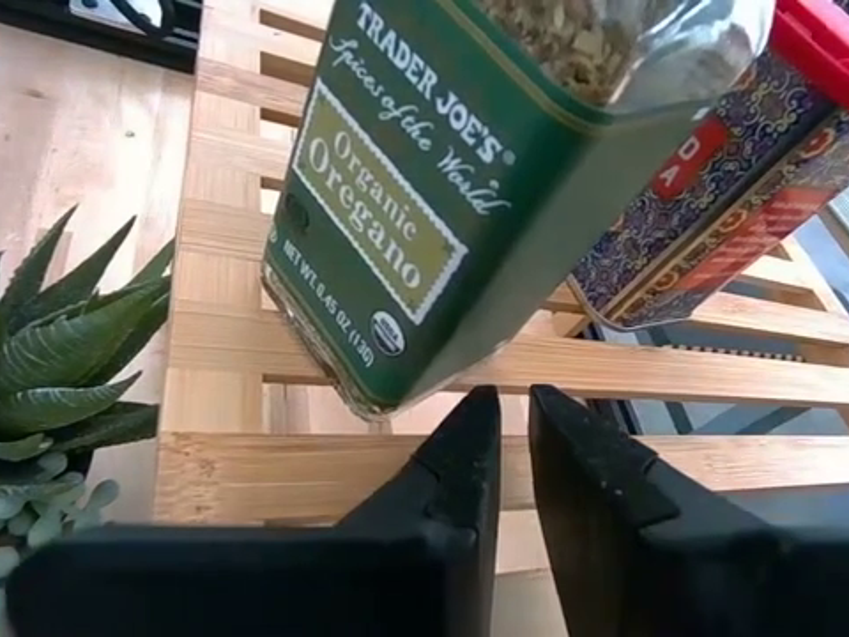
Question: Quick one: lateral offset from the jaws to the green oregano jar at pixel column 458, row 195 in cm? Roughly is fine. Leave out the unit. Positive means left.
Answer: 1

